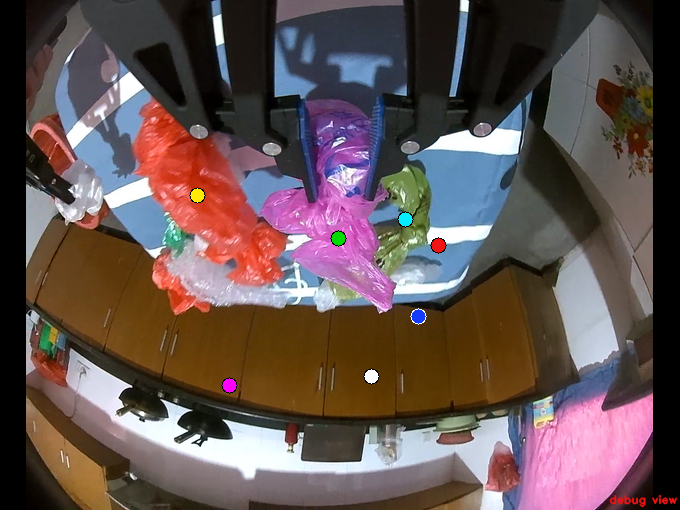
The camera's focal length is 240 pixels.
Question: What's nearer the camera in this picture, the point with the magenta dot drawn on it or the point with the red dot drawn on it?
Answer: the point with the red dot drawn on it

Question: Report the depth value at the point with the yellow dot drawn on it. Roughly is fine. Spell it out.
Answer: thirteen centimetres

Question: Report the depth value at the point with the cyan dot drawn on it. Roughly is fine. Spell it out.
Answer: twenty-four centimetres

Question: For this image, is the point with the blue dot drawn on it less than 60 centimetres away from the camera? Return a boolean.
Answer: false

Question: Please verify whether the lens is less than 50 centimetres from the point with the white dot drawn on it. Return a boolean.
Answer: false

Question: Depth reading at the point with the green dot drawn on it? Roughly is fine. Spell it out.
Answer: fifteen centimetres

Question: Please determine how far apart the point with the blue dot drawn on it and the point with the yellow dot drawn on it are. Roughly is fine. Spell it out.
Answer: one hundred forty-three centimetres

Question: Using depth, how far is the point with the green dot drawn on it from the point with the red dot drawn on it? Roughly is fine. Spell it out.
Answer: twenty centimetres

